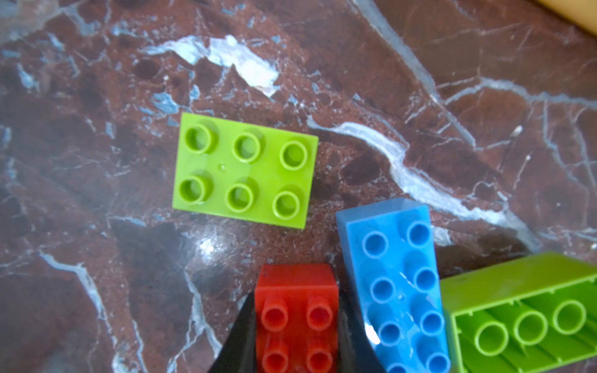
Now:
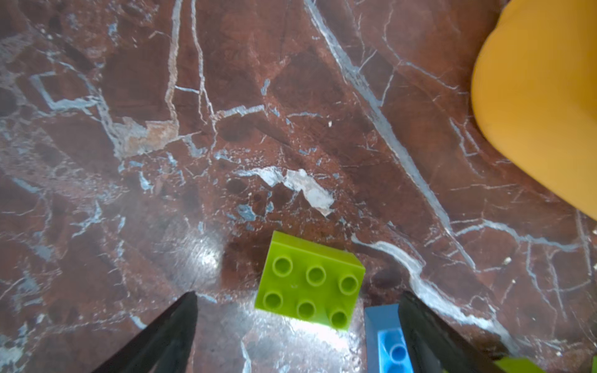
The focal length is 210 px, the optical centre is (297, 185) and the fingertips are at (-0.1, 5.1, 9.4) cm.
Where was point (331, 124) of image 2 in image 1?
out of view
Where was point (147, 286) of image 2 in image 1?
[55, 214]
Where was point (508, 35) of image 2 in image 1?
out of view
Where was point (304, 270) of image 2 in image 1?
[228, 141]
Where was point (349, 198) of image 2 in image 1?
[298, 69]
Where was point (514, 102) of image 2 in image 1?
out of view
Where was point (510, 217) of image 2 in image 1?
[517, 71]
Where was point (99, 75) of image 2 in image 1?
out of view
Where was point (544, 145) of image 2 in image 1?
out of view
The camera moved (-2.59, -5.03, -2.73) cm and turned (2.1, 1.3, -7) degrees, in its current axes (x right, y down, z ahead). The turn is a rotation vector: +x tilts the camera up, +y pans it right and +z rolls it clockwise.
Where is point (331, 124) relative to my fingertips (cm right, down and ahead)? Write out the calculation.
Match in image 1: out of view, so can't triangulate
Depth by eye ≈ 11.6 cm
Right of the camera ≈ 1.9 cm
Down from the camera ≈ -3.2 cm
From the fingertips = (right, down, depth) - fingertips = (1.9, -3.2, 11.6) - (-0.1, 5.1, 9.4) = (2.0, -8.3, 2.2) cm
Between the fingers? no
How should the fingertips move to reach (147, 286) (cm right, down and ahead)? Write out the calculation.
Match in image 1: (55, 214)
Lens distortion: small
Corrected for the turn = (55, 214) rotated by (-2.1, -1.3, 7) degrees = (41, 192)
Shift in x = 41 - 147 = -106 px
Pixels from centre = 41 - 297 = -256 px
Depth = (focal length * move right - pixels from centre * move ahead) / shift = (210 * (-2.59) - (-256) * (-2.73)) / (-106) = (-543.9 - 698.88) / (-106) = -1242.78 / (-106) = 11.7 cm
Right of the camera ≈ -8.4 cm
Down from the camera ≈ 5.3 cm
From the fingertips = (right, down, depth) - fingertips = (-8.4, 5.3, 11.7) - (-0.1, 5.1, 9.4) = (-8.3, 0.2, 2.3) cm
Between the fingers? no
